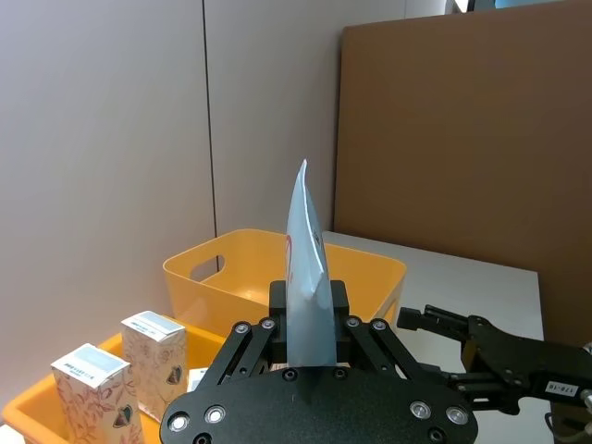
**Question:** Camera-to-pixel (166, 166) range? Reply in plain English.
**Answer:** I'd estimate 51.0 cm.

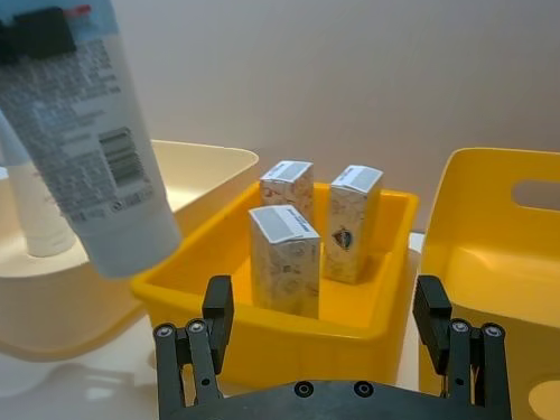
**Question:** Camera-to-pixel (278, 15) range? Reply in plain English.
**Answer:** I'd estimate 50.5 cm.

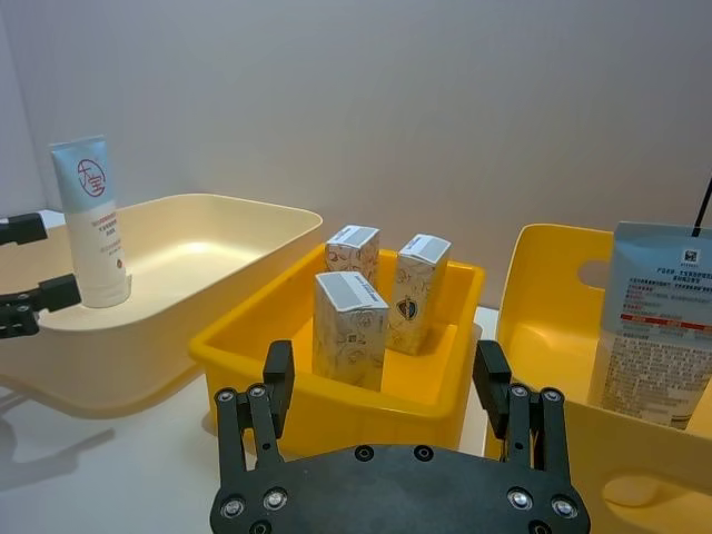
**Question:** Camera-to-pixel (66, 511) range? Reply in plain English.
**Answer:** I'd estimate 25.7 cm.

